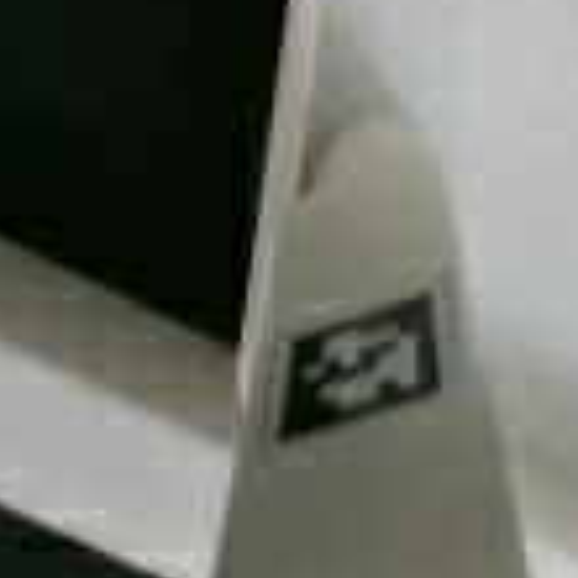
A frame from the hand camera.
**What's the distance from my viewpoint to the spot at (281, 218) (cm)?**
16.3 centimeters.

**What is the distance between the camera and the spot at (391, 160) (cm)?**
16.9 centimeters.

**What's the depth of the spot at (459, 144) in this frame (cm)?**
18.2 centimeters.

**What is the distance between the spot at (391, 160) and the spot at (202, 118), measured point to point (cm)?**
4.5 centimeters.

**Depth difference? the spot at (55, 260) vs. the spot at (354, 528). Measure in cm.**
11.4 centimeters.

